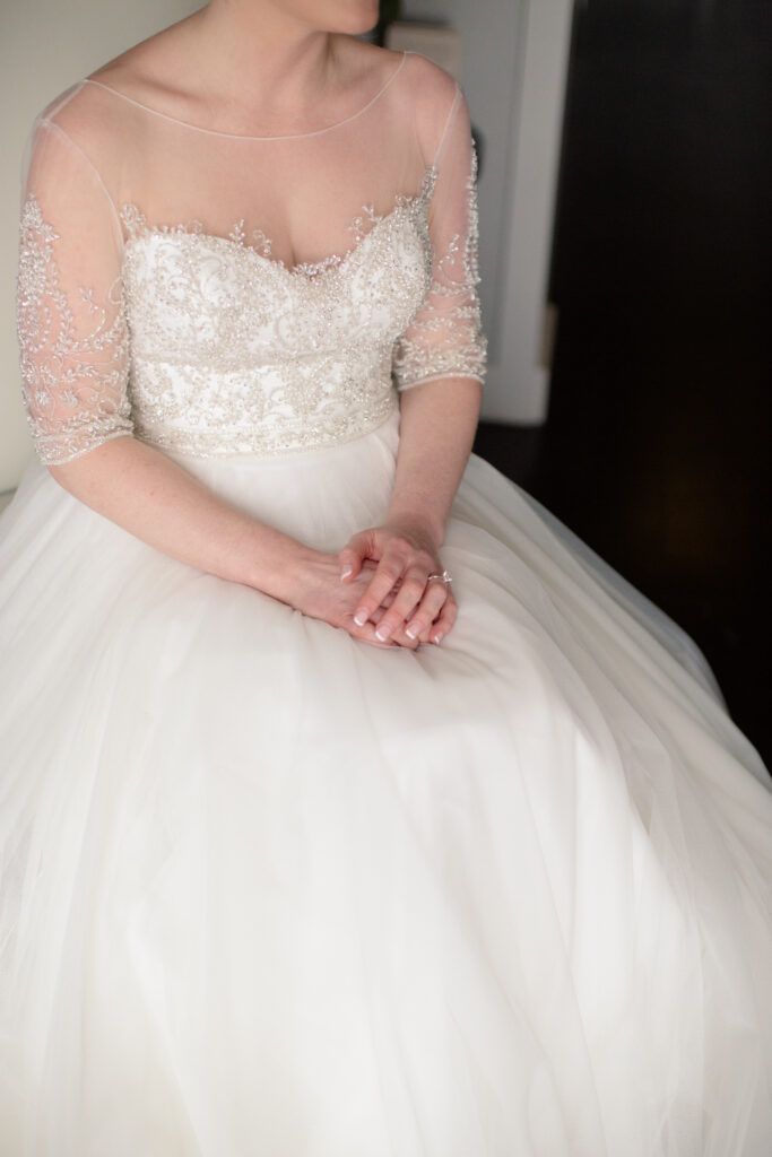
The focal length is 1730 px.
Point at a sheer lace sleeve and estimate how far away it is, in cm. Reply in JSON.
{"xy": [69, 304], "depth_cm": 145.0}
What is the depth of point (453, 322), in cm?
173.0
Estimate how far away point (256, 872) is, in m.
1.286
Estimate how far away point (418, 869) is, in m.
1.278
